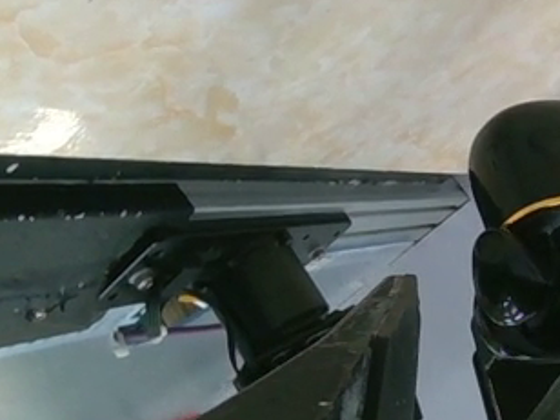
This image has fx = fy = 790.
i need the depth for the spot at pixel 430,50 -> The depth of the spot at pixel 430,50 is 42.8 centimeters.
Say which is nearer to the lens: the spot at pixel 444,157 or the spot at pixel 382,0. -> Of the spot at pixel 444,157 and the spot at pixel 382,0, the lower depth value goes to the spot at pixel 382,0.
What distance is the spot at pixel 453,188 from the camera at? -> Seen from the camera, the spot at pixel 453,188 lies at a depth of 73.3 centimeters.
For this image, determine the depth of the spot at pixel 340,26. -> From the lens, the spot at pixel 340,26 is about 36.0 centimeters away.
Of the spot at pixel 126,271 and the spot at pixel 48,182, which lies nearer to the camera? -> In this photo, of the spot at pixel 126,271 and the spot at pixel 48,182, the one closer to the camera is the spot at pixel 48,182.
